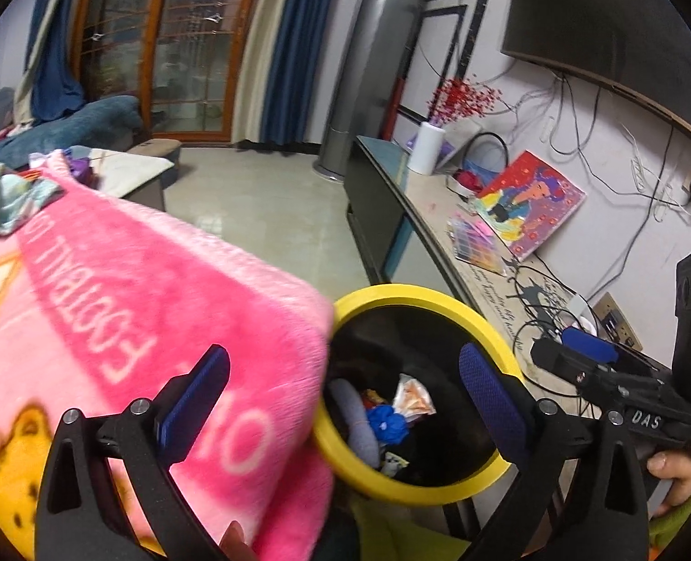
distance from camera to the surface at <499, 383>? About 8.0 cm from the camera.
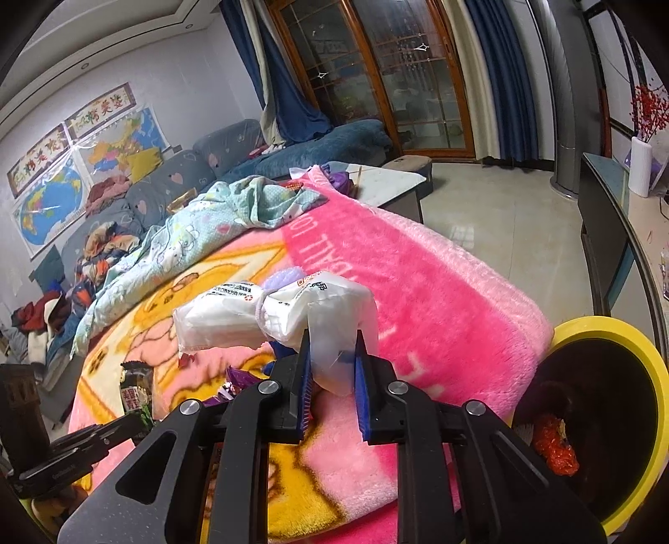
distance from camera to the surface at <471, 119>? About 149.8 cm from the camera.
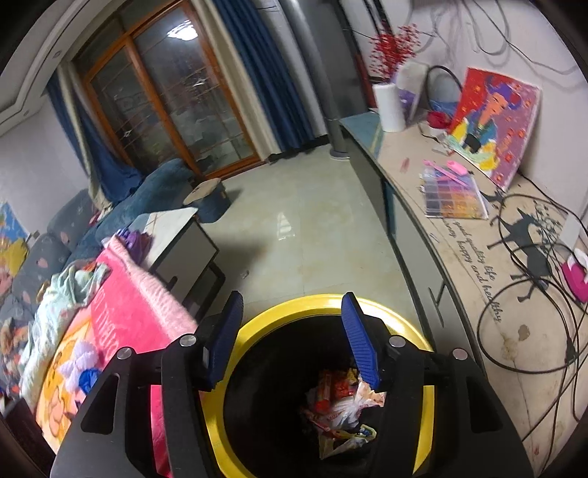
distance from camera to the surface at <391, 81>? About 65.4 cm from the camera.
